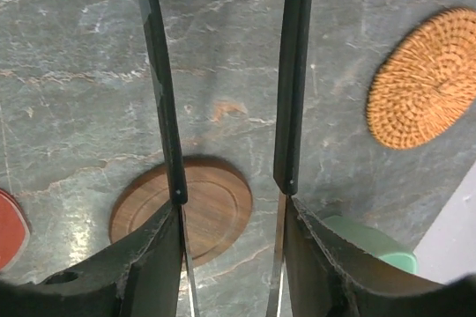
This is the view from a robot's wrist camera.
For the fingers to line up with the woven coaster @ (x=431, y=77), the hand should shift 12.5 cm to the right.
Counting only the direction the gripper points, the woven coaster @ (x=431, y=77) is ahead of the jaw tips by 11.4 cm.
